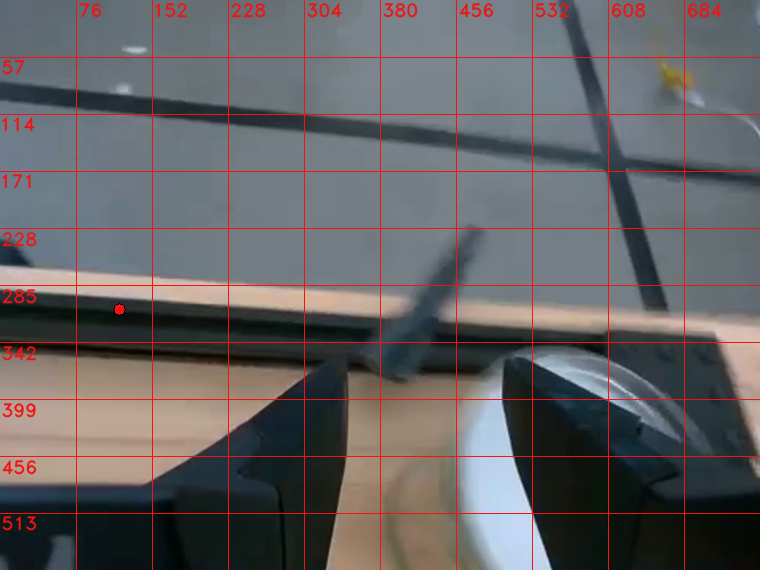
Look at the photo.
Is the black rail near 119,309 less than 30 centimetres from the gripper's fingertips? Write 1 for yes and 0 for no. 1
